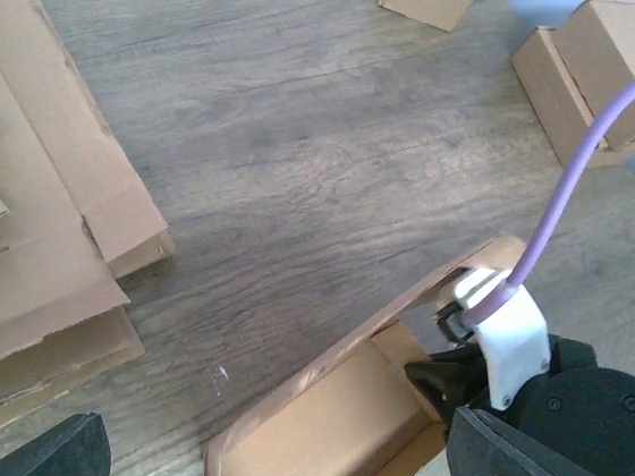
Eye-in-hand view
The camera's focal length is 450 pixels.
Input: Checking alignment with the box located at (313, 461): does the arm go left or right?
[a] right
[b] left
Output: a
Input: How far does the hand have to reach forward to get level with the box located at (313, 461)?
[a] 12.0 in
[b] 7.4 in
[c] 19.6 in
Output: b
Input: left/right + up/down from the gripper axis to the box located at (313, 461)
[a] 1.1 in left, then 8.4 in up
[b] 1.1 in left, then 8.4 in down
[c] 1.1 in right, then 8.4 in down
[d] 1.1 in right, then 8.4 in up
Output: c
